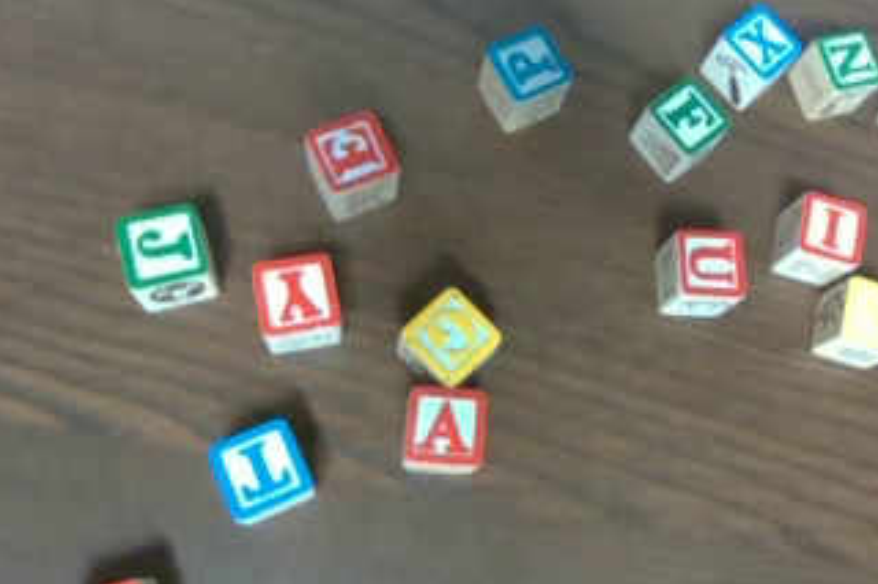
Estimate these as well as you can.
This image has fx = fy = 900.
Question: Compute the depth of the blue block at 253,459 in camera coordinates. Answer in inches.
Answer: 13.0 inches

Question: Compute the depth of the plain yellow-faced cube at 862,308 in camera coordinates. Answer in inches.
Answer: 15.6 inches

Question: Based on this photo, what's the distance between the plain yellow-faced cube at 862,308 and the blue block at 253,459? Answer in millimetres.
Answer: 264 millimetres

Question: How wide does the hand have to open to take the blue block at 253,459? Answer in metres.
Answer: 0.030 metres

